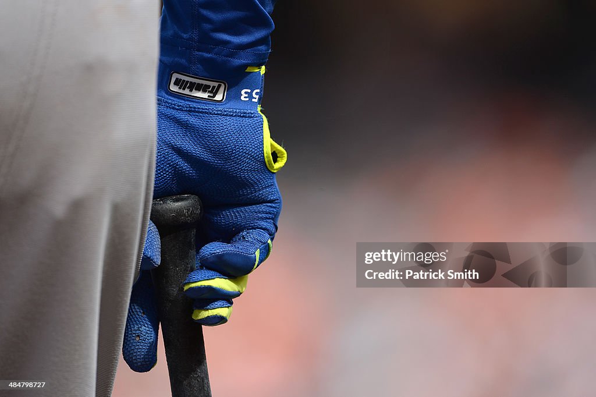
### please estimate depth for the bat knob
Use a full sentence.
The camera is separated from the bat knob by 83.3cm.

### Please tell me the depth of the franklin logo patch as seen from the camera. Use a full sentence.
Measured from the camera, the franklin logo patch is 84.8cm away.

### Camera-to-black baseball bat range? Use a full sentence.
The black baseball bat lies at roughly 85.1cm from the camera.

